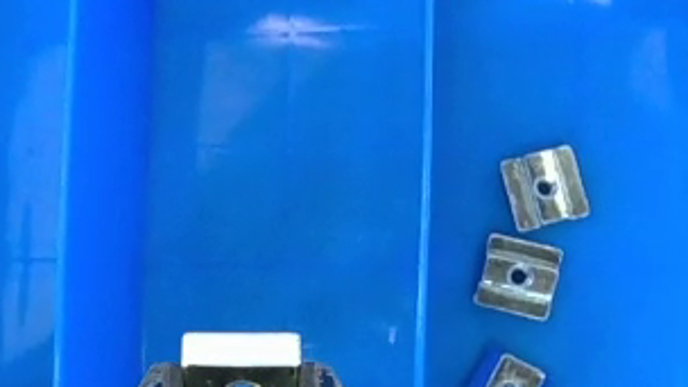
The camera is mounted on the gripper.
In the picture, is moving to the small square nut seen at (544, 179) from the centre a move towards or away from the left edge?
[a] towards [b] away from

[b]

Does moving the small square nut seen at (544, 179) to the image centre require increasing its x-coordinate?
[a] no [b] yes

[a]

